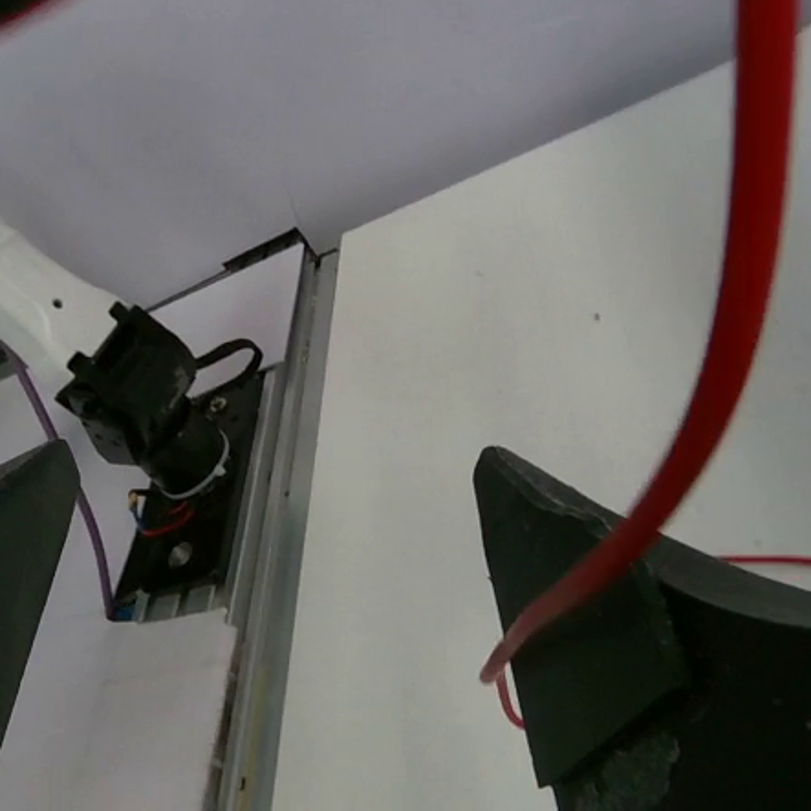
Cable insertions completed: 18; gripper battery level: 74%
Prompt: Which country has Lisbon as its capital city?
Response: Portugal

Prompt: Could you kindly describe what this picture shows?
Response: The picture shows a close view past two dark gripper fingers, with a red cable in the foreground, a white panel, a metal frame, and a white and black robotic arm fixed to a black plate on the left.

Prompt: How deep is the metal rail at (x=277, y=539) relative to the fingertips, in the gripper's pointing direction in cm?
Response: 14.3cm in the pointing direction.

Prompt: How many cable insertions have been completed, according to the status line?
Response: A total of 18 cable insertions have been completed.

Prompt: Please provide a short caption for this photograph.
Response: A red cable hangs in front of a gripper's dark fingers above a white surface, with a white and black robotic arm mounted nearby.

